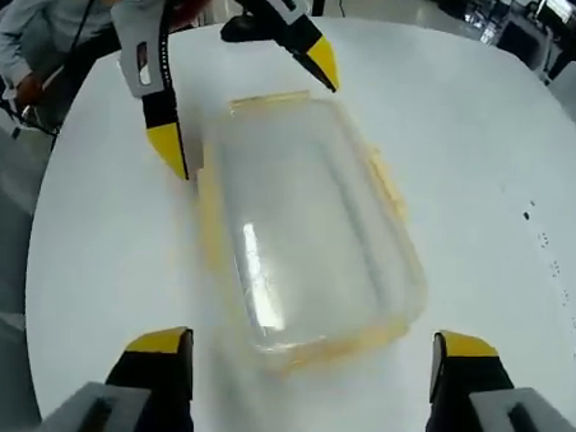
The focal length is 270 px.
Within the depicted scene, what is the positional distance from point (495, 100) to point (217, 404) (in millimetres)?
594

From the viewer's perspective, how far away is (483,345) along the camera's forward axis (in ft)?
0.247

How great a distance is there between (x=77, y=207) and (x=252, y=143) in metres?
0.204

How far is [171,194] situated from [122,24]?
0.513 ft

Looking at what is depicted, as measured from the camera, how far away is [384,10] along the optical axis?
7.022 feet

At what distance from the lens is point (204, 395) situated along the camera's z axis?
0.519 ft

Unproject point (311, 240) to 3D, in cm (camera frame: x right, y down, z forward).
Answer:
(1.9, 2.0, 21.7)

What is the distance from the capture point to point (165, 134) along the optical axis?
160 millimetres

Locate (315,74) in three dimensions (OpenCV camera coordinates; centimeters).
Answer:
(2.0, -11.0, 18.8)

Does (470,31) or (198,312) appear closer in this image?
(198,312)

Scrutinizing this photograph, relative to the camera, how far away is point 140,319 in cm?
18.0

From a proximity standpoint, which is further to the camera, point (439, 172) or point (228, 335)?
point (439, 172)

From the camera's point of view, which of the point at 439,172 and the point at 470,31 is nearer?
the point at 439,172

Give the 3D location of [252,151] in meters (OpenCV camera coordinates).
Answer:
(-0.035, -0.063, 0.257)

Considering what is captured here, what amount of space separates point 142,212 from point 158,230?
0.027 m

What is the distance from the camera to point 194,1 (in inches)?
5.24

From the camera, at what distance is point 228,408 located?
0.155 metres

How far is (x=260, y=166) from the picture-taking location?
0.249 metres

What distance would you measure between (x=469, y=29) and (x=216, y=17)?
3.296m

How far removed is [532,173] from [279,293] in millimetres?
396

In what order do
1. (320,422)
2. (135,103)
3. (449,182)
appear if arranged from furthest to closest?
(135,103)
(449,182)
(320,422)

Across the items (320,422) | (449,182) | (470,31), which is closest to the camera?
(320,422)

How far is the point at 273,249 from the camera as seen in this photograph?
0.212 m
